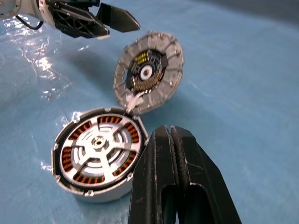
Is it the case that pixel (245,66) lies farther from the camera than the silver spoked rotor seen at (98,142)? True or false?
true

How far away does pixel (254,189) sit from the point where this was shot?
16.1 centimetres

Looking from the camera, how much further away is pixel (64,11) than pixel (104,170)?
5.3 centimetres

